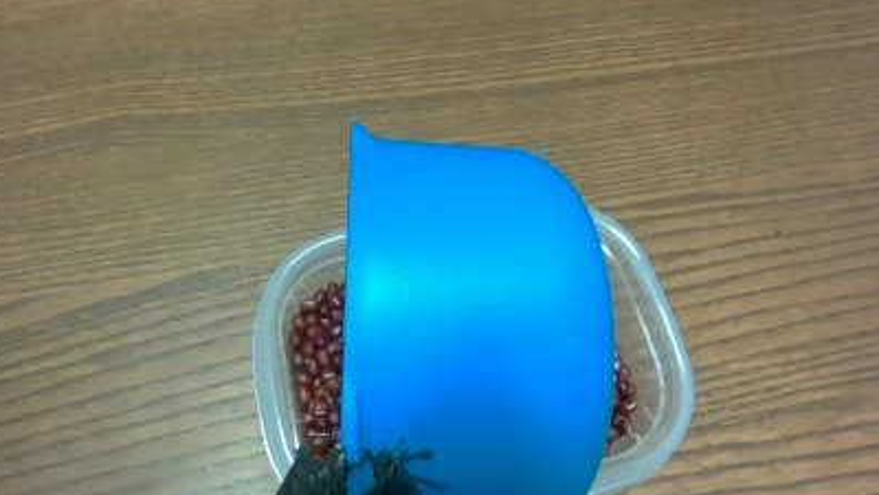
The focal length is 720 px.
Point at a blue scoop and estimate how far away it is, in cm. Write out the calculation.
Pixel: (477, 304)
Opposite edges: (346, 334), (612, 343)
Size in the image = sqrt((612 - 346)**2 + (343 - 334)**2) = 266 px
Actual size ~ 4.1 cm
Distance = focal length * actual size / size in the image = 720 * 4.1 / 266 = 11.1 cm
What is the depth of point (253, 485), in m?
0.310
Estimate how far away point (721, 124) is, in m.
0.403
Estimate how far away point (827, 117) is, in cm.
40.8
